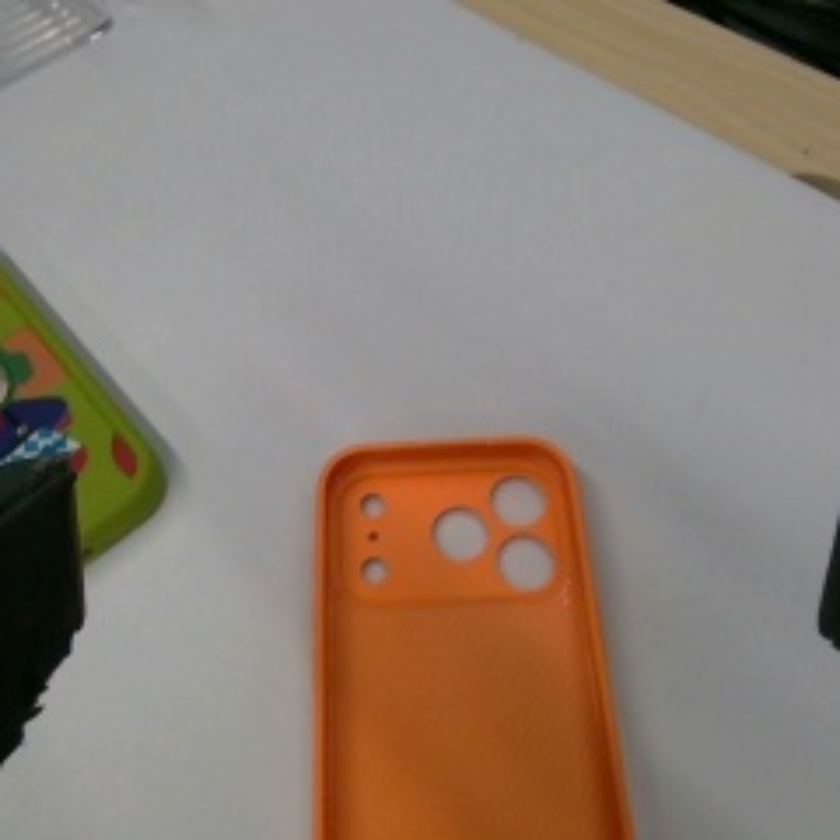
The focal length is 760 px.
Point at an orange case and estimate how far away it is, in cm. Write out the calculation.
Position in the image: (467, 663)
Edge pixels: (316, 638), (600, 638)
Size in pixels = 600 − 316 = 284 px
Real size ≈ 7.6 cm
Depth = focal length × real size ÷ size in pixels = 760 × 7.6 ÷ 284 = 20.3 cm
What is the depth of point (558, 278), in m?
0.271
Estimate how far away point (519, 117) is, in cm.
31.5
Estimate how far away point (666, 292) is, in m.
0.263
